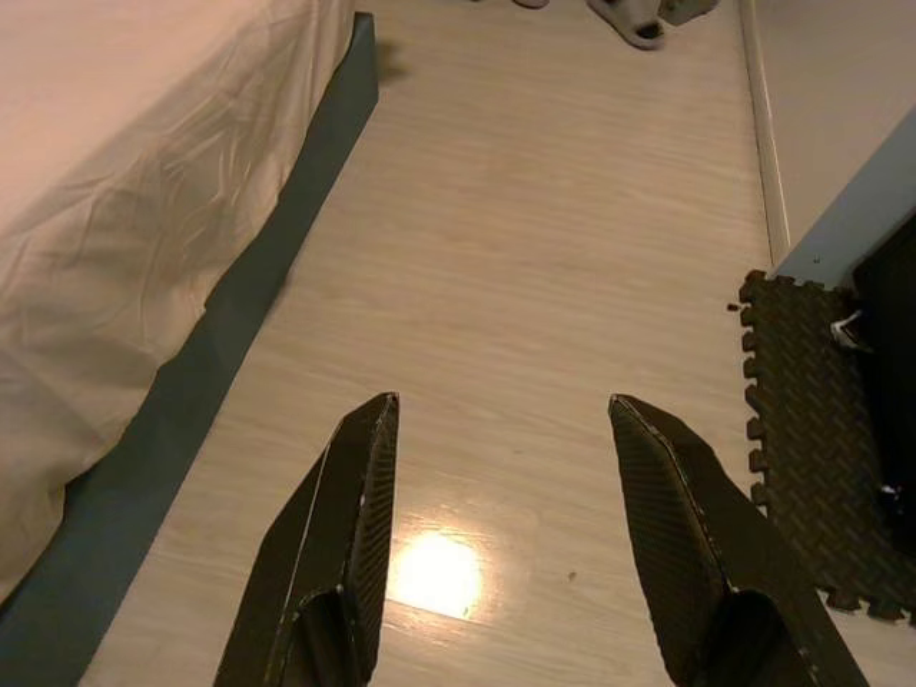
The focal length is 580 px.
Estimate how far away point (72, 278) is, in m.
0.542
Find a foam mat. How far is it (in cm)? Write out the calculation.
Position in the image: (810, 431)
Endpoints: (771, 280), (860, 598)
Span in the image = sqrt((860 - 771)^2 + (598 - 280)^2) = 330 px
True span: about 51.3 cm
Depth = focal length * true span / span in the image = 580 * 51.3 / 330 = 90.2 cm
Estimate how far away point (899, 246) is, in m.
0.857
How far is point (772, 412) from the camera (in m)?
0.880
